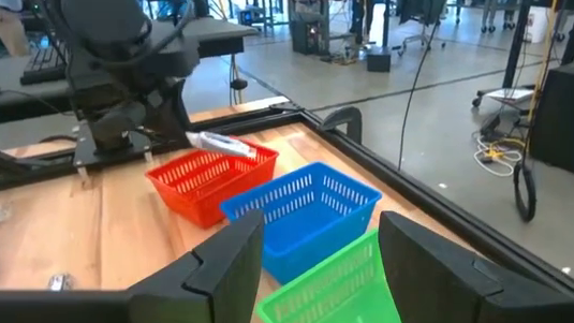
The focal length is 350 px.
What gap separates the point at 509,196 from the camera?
184.2 centimetres

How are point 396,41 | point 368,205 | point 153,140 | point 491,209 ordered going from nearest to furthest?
point 368,205
point 153,140
point 491,209
point 396,41

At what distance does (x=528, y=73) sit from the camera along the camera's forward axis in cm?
338.7

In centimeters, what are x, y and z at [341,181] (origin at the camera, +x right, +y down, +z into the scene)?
(6.9, 2.6, 43.9)

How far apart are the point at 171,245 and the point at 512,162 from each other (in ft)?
7.618

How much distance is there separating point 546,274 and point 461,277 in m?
0.361

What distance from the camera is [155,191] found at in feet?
1.747

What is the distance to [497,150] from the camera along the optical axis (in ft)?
7.478

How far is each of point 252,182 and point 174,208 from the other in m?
0.111

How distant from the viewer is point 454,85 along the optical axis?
3.550m

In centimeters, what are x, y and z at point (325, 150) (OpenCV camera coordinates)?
(6.9, -1.9, 62.2)

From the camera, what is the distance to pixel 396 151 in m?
2.371

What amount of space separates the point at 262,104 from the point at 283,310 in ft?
1.985

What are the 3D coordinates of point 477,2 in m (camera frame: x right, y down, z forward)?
(2.988, -2.483, 5.358)

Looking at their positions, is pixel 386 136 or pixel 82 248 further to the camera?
pixel 386 136

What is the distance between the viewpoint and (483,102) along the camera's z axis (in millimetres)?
3076

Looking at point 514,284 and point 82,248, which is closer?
point 514,284

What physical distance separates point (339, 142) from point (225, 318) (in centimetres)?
56.8

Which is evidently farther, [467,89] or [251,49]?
[251,49]

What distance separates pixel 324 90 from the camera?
11.797 ft

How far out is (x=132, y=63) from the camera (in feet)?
1.202

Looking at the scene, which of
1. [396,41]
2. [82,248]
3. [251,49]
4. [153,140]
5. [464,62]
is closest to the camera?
[82,248]

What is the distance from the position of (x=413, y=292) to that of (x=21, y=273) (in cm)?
46.5
